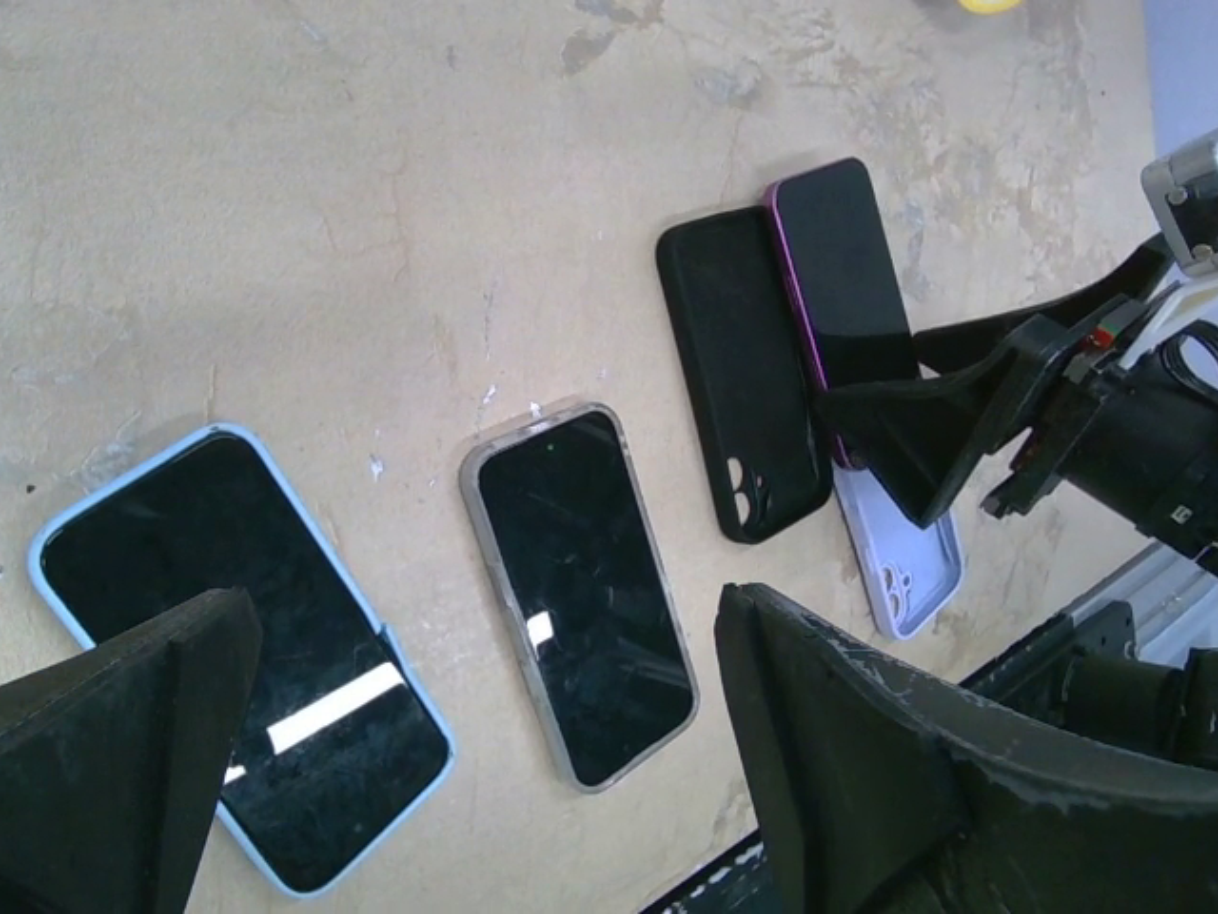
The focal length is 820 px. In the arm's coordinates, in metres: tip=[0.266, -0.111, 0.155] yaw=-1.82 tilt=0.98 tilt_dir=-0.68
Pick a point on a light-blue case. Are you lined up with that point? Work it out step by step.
Light-blue case: pixel (214, 429)
Going straight down, the gripper lands at: (284, 550)
Gap right in the picture: about -0.021 m
Gap up in the picture: about 0.039 m
Picture right, in the arm's axes = (cos(yaw), sin(yaw)) = (cos(-1.82), sin(-1.82)) = (-0.247, -0.969)
Picture up, in the arm's axes = (-sin(yaw), cos(yaw)) = (0.969, -0.247)
Move = gap right * picture right + gap up * picture up = -0.021 * (-0.247, -0.969) + 0.039 * (0.969, -0.247) = (0.043, 0.011) m
Target = tip + move = (0.266, -0.111) + (0.043, 0.011) = (0.309, -0.100) m
Length of the move = sqrt(0.043^2 + 0.011^2) = 0.044 m
Lined up (within 0.02 m)? 0.044 >= 0.02, so no
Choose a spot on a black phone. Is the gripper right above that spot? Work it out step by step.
Black phone: pixel (550, 486)
Going straight down, the gripper lands at: (284, 550)
Gap right in the picture: about 0.105 m
Gap up in the picture: about 0.021 m
Picture right, in the arm's axes = (cos(yaw), sin(yaw)) = (cos(-1.82), sin(-1.82)) = (-0.247, -0.969)
Picture up, in the arm's axes = (-sin(yaw), cos(yaw)) = (0.969, -0.247)
Move = gap right * picture right + gap up * picture up = 0.105 * (-0.247, -0.969) + 0.021 * (0.969, -0.247) = (-0.006, -0.107) m
Target = tip + move = (0.266, -0.111) + (-0.006, -0.107) = (0.260, -0.218) m
Length of the move = sqrt((-0.006)^2 + (-0.107)^2) = 0.107 m
Lined up (within 0.02 m)? 0.107 >= 0.02, so no
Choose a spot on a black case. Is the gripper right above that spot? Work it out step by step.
Black case: pixel (718, 248)
Going straight down, the gripper lands at: (284, 550)
Gap right in the picture: about 0.196 m
Gap up in the picture: about 0.129 m
Picture right, in the arm's axes = (cos(yaw), sin(yaw)) = (cos(-1.82), sin(-1.82)) = (-0.247, -0.969)
Picture up, in the arm's axes = (-sin(yaw), cos(yaw)) = (0.969, -0.247)
Move = gap right * picture right + gap up * picture up = 0.196 * (-0.247, -0.969) + 0.129 * (0.969, -0.247) = (0.077, -0.222) m
Target = tip + move = (0.266, -0.111) + (0.077, -0.222) = (0.343, -0.333) m
Length of the move = sqrt(0.077^2 + (-0.222)^2) = 0.235 m
Lined up (within 0.02 m)? 0.235 >= 0.02, so no
